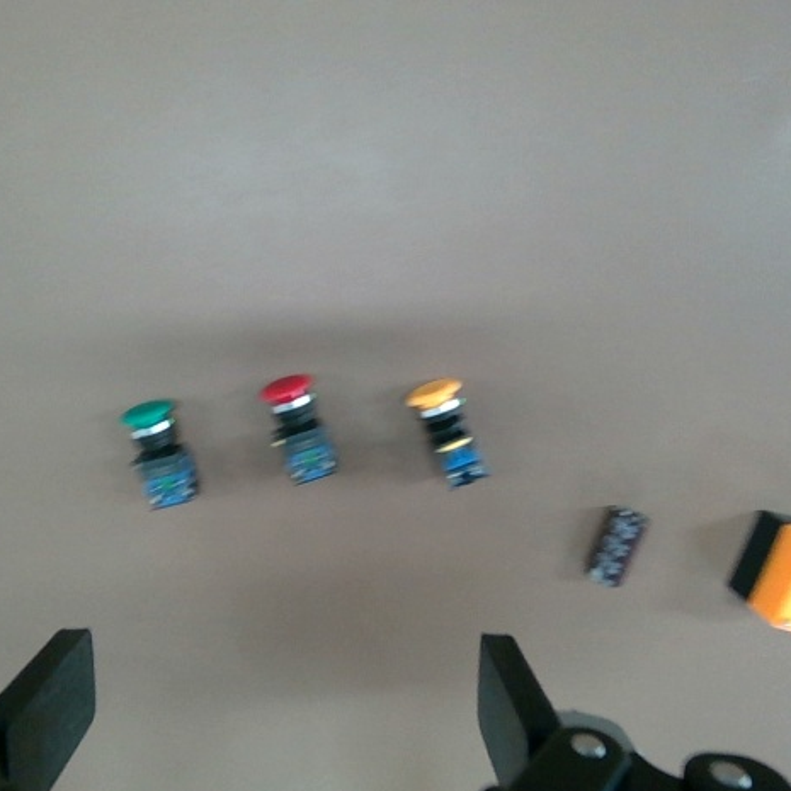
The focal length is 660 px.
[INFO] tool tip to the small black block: 446 mm
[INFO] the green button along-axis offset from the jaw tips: 336 mm
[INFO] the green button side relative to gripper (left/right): left
